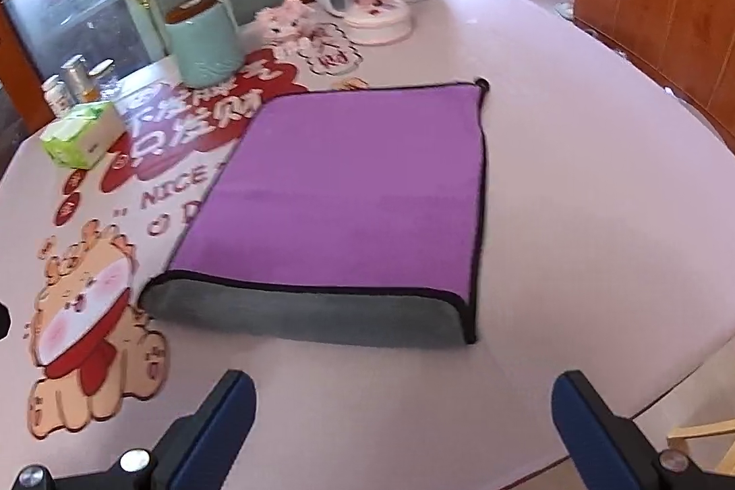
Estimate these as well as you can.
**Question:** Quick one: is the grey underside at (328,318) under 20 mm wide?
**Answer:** no

